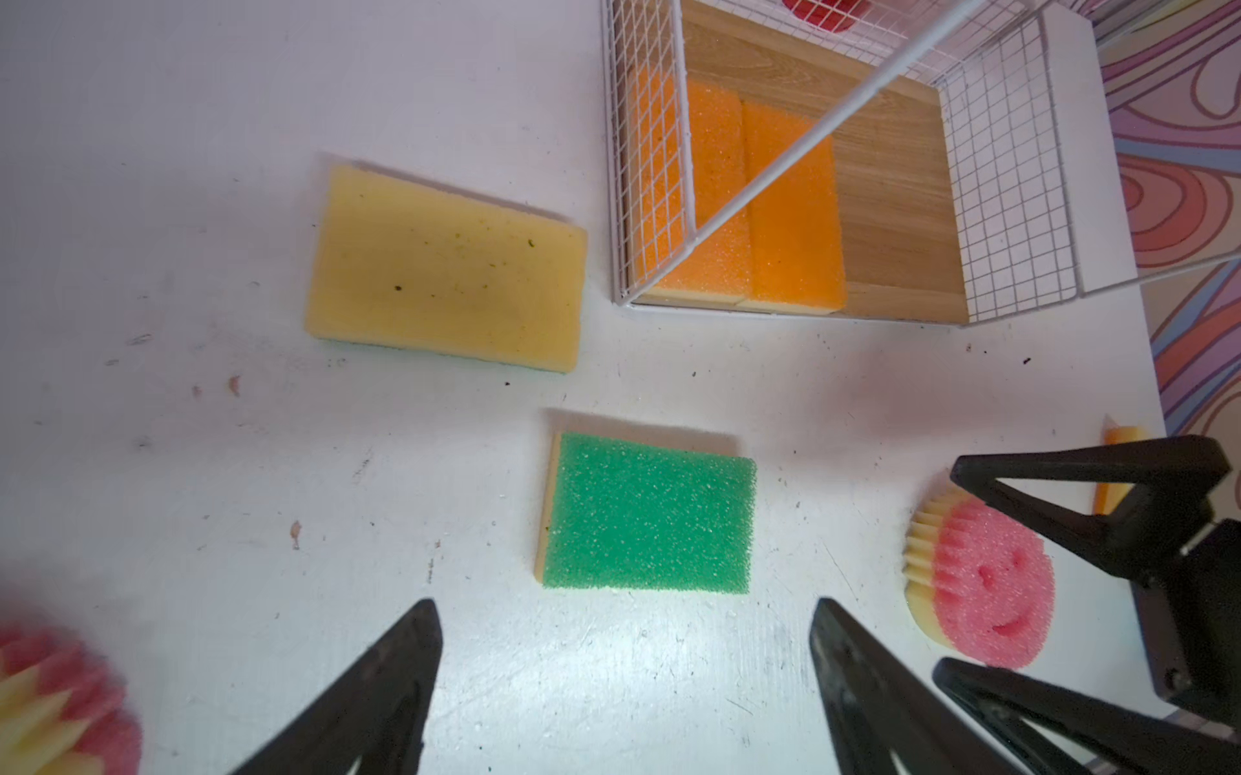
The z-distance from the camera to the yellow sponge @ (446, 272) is 19.8 cm.
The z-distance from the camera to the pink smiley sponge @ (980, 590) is 27.7 cm.
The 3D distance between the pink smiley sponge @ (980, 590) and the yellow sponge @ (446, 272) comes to 36.3 cm.
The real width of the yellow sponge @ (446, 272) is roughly 7.0 cm.
